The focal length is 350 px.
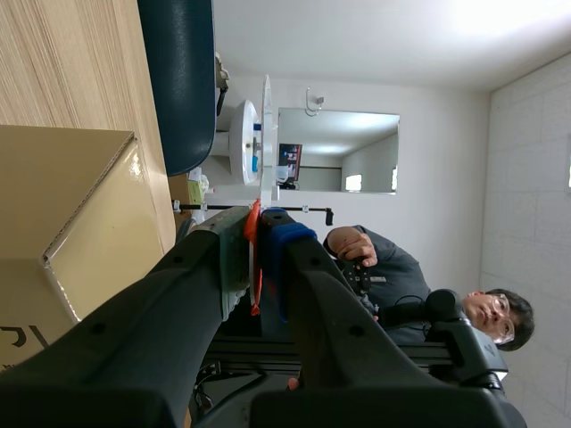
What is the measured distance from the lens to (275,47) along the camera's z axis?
7.089ft

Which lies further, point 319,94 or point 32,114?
point 319,94

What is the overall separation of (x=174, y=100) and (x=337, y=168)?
2.400 m

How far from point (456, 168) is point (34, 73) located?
2772 millimetres

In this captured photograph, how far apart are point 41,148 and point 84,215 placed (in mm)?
55

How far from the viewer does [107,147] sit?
0.178 metres

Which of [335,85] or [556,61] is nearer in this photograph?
[556,61]

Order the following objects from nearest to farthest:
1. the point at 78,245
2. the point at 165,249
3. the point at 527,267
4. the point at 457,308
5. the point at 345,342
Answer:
the point at 345,342, the point at 78,245, the point at 165,249, the point at 457,308, the point at 527,267

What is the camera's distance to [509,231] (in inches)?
91.90

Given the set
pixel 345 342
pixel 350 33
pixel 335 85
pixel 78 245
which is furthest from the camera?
pixel 335 85

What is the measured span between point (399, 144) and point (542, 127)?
889 millimetres

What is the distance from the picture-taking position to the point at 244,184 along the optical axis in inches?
95.23

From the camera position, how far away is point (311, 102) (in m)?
2.611

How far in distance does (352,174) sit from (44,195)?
2802mm

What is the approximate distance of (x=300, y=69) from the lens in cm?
245.0

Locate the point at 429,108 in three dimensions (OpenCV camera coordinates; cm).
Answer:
(103.8, -77.7, 260.2)

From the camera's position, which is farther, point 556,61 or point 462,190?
point 462,190

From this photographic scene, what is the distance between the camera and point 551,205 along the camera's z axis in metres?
2.001

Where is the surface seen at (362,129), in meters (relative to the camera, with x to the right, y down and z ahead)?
(0.562, -0.645, 2.739)

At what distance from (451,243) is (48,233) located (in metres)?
2.833

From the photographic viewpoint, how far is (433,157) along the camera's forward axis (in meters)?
2.615

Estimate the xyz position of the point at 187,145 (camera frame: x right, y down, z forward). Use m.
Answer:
(-0.176, -0.112, 0.593)

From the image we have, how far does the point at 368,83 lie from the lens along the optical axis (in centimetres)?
259.6
